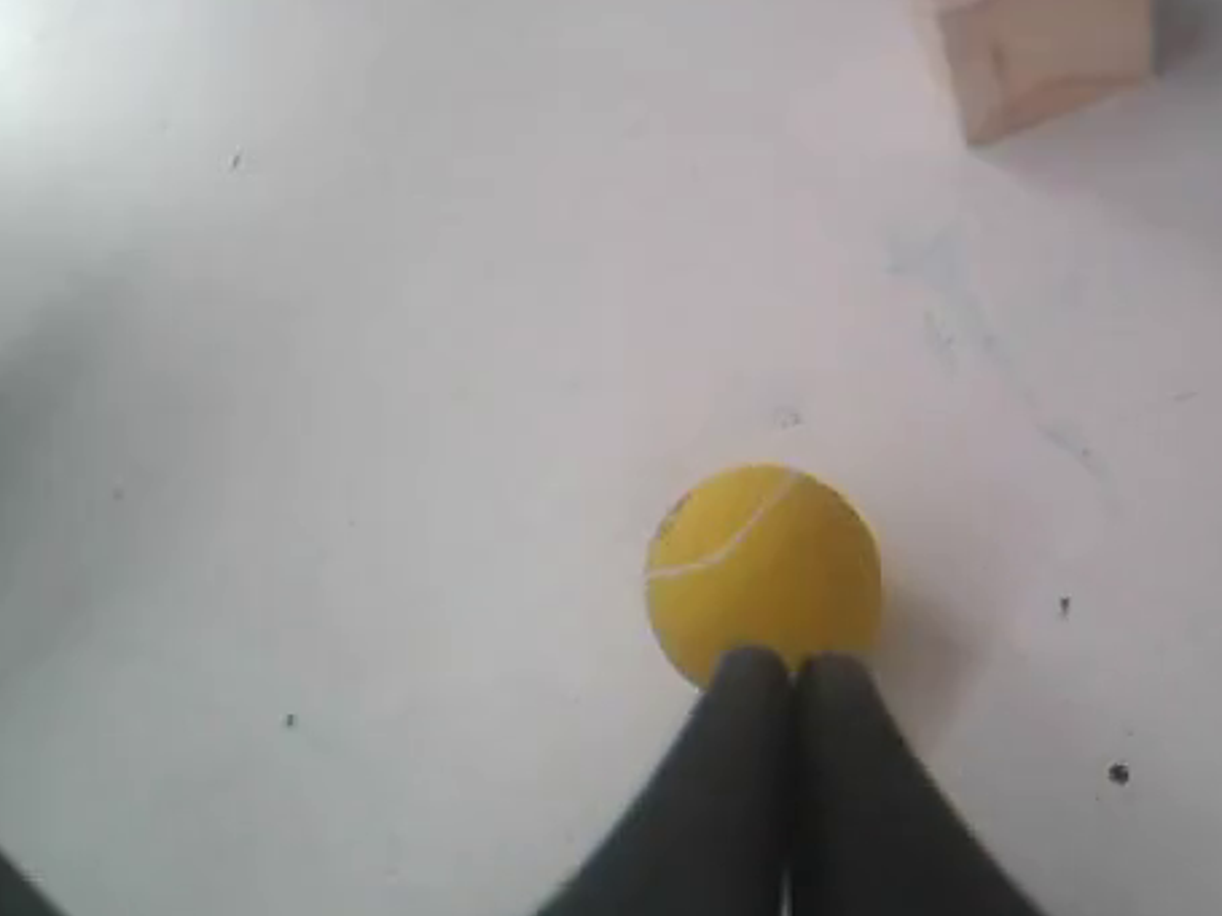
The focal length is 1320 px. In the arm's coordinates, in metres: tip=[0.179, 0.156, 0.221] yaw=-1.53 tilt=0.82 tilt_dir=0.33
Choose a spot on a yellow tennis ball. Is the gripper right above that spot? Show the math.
Yellow tennis ball: at (761, 557)
Spot straight below the gripper: (1037, 900)
Error right in the image ≈ -0.051 m
Error up in the image ≈ 0.070 m
Image right, in the arm's axes = (cos(yaw), sin(yaw)) = (cos(-1.53), sin(-1.53)) = (0.041, -0.999)
Image up, in the arm's axes = (-sin(yaw), cos(yaw)) = (0.999, 0.041)
Move = error right · image right + error up · image up = -0.051 · (0.041, -0.999) + 0.070 · (0.999, 0.041) = (0.068, 0.054) m
Target = tip + move = (0.179, 0.156) + (0.068, 0.054) = (0.247, 0.210) m
Distance to move = √(0.068² + 0.054²) = 0.087 m
Lined up (within 0.02 m)? 0.087 ≥ 0.02, so no
